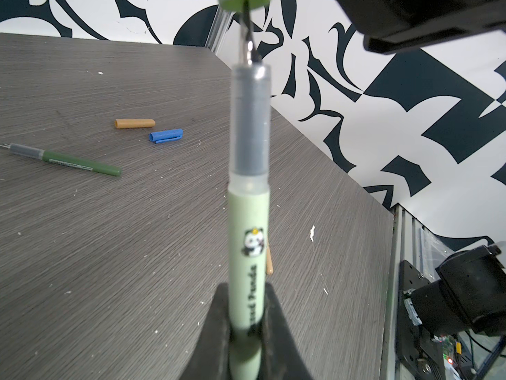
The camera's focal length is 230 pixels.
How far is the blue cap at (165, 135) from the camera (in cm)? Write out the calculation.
True size ~ 5.6 cm
Edge pixels: (149, 138), (182, 134)
Size in the image = sqrt((182 - 149)**2 + (138 - 134)**2) = 33 px
Depth = focal length * true size / size in the image = 230 * 5.6 / 33 = 39.0 cm
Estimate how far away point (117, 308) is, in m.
0.210
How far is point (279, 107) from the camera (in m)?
0.735
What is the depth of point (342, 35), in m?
0.582
